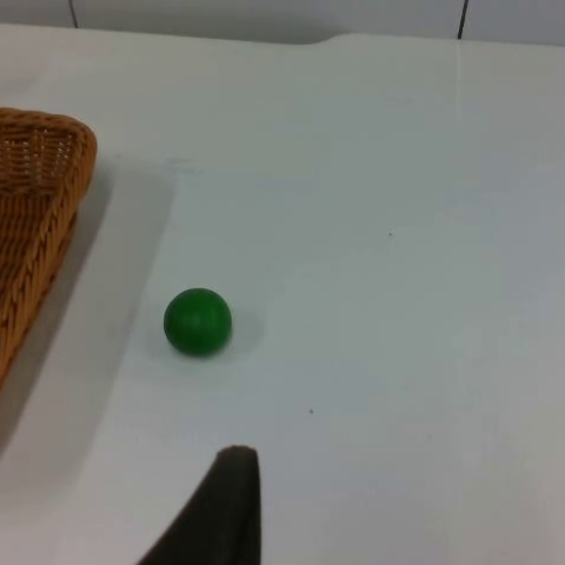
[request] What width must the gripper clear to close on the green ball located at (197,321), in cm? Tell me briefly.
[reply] Best guess: 4.5 cm.
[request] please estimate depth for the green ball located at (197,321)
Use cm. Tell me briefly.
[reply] 45.5 cm or so.
